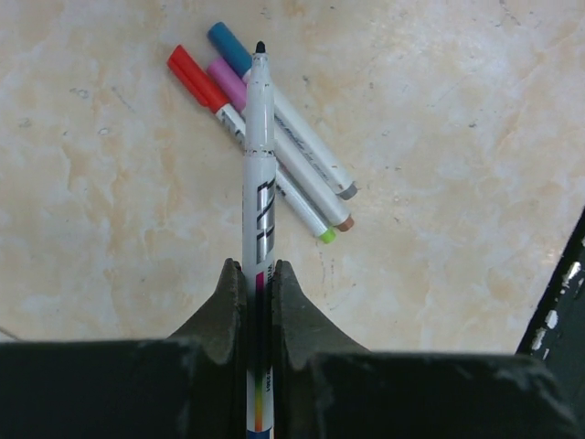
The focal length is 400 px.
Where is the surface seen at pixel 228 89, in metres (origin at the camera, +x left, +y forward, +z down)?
(0.036, 0.216, -0.072)

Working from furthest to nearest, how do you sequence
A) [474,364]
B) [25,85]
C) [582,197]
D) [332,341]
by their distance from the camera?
[582,197]
[25,85]
[332,341]
[474,364]

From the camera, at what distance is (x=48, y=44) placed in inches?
8.37

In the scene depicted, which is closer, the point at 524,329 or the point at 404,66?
the point at 404,66

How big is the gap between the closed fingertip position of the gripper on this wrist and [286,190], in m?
0.088

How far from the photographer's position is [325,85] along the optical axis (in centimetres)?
22.9

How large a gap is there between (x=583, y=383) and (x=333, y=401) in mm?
321

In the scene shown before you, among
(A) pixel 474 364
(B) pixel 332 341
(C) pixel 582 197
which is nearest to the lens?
(A) pixel 474 364

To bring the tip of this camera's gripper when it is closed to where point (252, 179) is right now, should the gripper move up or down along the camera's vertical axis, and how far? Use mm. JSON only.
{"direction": "up", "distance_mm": 31}

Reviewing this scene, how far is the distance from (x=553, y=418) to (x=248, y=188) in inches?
3.67

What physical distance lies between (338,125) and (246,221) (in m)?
0.136

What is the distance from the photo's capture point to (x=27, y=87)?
21.6cm

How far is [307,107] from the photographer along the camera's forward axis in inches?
9.08

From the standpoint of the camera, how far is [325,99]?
0.756 feet

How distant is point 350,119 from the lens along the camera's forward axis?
0.767 feet

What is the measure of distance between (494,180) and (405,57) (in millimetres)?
91

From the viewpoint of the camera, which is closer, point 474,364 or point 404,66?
point 474,364

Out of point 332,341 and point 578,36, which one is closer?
point 332,341

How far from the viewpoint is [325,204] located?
0.230 metres

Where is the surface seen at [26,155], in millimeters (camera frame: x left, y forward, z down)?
(159, 222, -38)

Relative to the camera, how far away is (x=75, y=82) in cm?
21.8

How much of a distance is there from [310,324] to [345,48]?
185mm

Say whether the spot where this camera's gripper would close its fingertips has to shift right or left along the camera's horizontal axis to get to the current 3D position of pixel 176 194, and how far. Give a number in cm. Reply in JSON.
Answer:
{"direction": "left", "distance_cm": 5.9}

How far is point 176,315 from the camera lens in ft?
0.812

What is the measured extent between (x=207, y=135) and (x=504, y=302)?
0.702 feet

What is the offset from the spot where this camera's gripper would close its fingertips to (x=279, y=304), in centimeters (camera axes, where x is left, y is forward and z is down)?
(-0.8, -5.0, 0.2)

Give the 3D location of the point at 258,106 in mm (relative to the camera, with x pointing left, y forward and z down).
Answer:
(10, 112, -32)
